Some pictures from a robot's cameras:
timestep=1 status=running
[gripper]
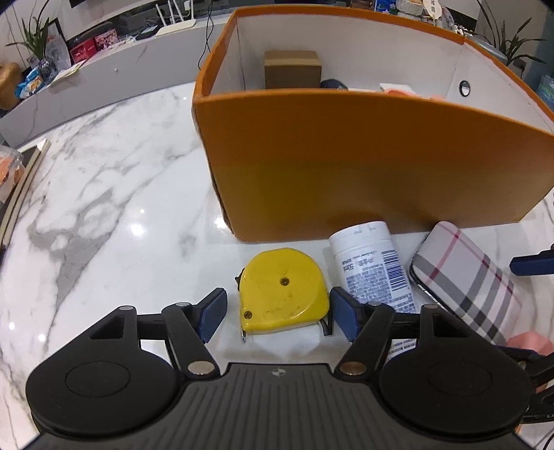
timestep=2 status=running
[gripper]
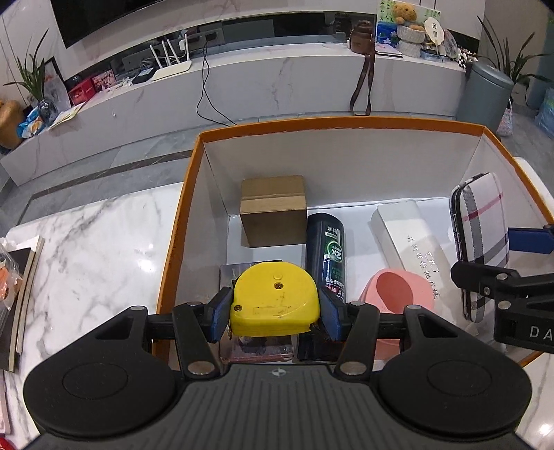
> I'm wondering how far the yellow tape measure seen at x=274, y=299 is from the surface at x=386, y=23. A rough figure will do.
~1442 millimeters
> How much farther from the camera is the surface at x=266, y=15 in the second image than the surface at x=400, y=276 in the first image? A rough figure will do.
802 millimeters
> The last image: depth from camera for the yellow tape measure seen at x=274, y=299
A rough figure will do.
~137 millimeters
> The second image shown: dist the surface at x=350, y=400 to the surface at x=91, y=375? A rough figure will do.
~65 millimeters
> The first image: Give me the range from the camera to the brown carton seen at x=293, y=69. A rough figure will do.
~219 millimeters
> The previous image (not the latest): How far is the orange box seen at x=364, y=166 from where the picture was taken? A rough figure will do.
~118 millimeters
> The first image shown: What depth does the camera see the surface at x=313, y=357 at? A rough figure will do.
~142 millimeters
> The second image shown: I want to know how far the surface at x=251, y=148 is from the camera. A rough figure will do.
~214 millimeters
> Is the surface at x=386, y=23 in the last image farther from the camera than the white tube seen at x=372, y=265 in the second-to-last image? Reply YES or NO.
YES
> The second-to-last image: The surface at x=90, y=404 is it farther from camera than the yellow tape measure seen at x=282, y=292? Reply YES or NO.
NO
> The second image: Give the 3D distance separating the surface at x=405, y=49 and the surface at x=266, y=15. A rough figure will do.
~707 millimeters
